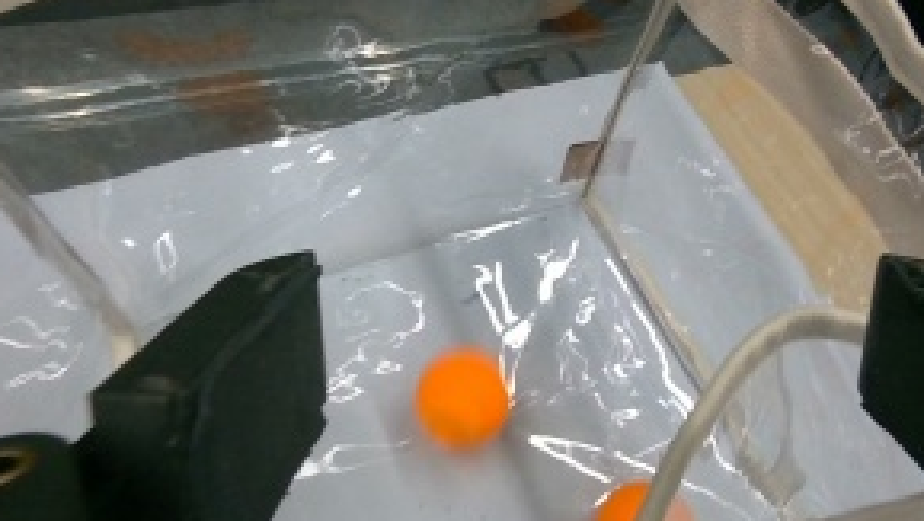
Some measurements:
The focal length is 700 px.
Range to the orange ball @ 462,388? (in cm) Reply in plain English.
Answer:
29.5 centimeters, roughly.
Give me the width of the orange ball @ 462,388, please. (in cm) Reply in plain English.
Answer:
4.0 centimeters
